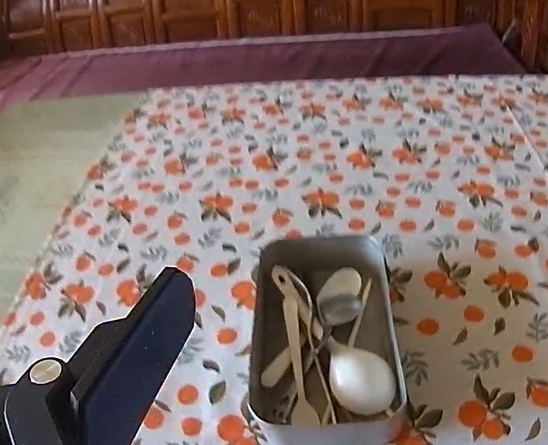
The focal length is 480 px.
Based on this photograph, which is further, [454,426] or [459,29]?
[459,29]

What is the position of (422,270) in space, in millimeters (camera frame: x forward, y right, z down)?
(504, 160, 55)

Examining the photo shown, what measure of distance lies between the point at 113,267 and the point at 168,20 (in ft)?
3.895

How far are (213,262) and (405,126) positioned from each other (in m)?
0.384

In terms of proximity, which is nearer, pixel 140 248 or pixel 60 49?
pixel 140 248

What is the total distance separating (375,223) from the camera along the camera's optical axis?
57.4cm

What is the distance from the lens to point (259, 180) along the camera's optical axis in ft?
2.191

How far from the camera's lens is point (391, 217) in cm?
57.5

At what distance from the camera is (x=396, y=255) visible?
52.8 cm

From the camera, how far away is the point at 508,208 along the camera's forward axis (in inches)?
21.76

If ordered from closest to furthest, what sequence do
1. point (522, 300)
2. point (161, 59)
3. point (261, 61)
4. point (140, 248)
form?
point (522, 300) → point (140, 248) → point (261, 61) → point (161, 59)

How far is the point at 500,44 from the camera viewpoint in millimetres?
1205

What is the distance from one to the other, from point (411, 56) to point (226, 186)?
2.627ft

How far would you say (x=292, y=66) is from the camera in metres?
1.241

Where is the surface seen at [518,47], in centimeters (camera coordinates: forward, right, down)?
(116.7, 69.2, -49.2)

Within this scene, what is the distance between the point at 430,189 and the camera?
60.4 cm

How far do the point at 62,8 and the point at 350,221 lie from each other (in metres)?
1.516

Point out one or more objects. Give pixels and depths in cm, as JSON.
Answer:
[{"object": "tablecloth", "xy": [466, 166], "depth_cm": 63.3}, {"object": "tin", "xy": [264, 370], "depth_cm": 41.3}, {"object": "utensils", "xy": [317, 338], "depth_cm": 43.9}]
